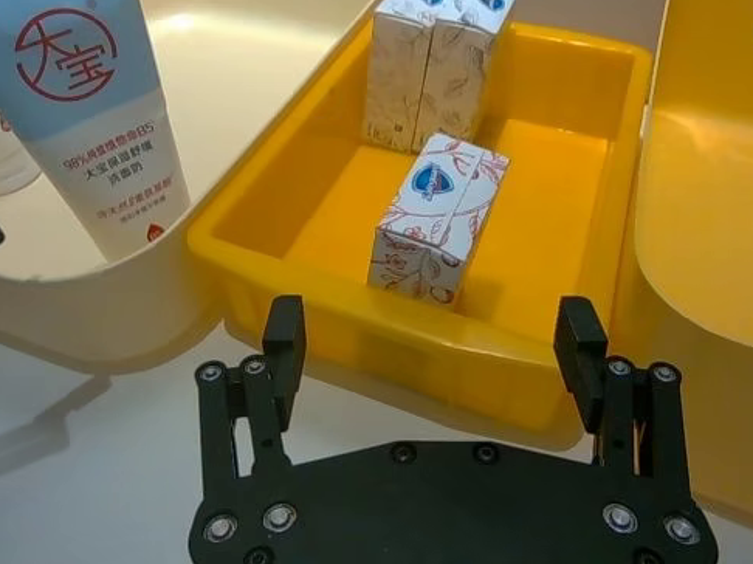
the box at (x=428, y=231) real width	3 cm
the box at (x=428, y=231) end-to-end length	7 cm
the pale blue squeeze tube at (x=48, y=31) to the box at (x=428, y=231) straight line	17 cm
depth to the box at (x=428, y=231)	22 cm
the pale blue squeeze tube at (x=48, y=31) distance from lens	24 cm
